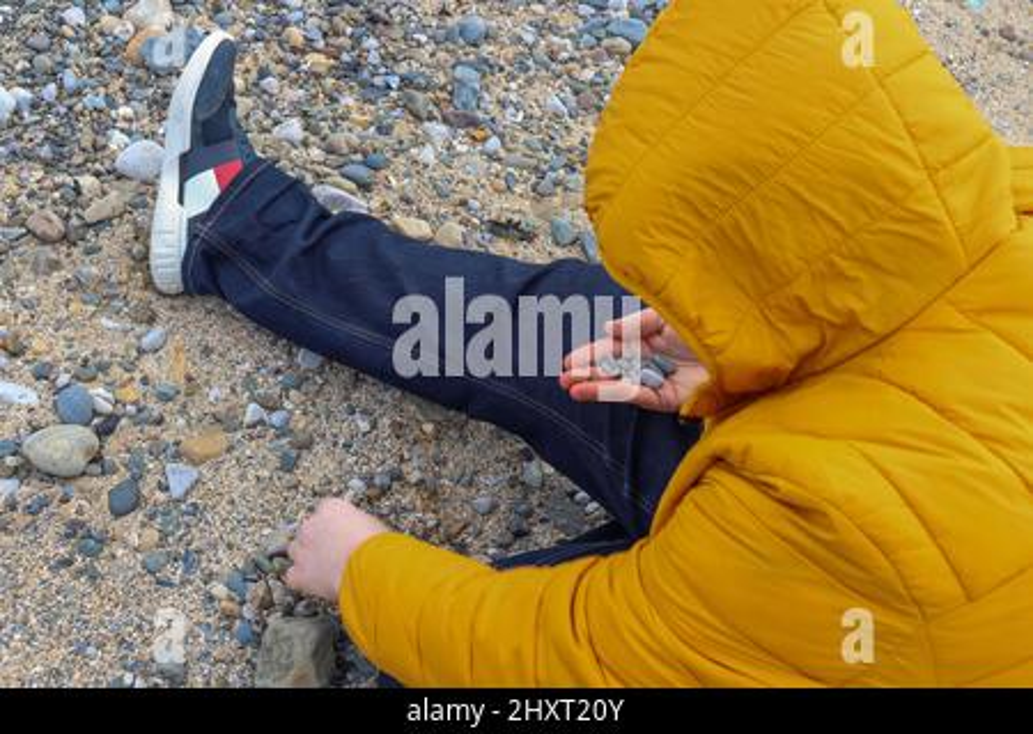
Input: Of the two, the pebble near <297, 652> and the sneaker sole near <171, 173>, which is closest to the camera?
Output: The pebble
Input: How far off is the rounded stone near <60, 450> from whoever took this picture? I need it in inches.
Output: 73.1 in
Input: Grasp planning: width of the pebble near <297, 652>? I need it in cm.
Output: 7.7 cm
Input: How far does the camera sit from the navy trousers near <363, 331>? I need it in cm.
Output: 193.3 cm
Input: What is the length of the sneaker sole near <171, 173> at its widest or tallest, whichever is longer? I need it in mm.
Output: 282 mm
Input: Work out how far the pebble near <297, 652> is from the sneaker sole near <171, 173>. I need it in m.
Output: 0.574 m
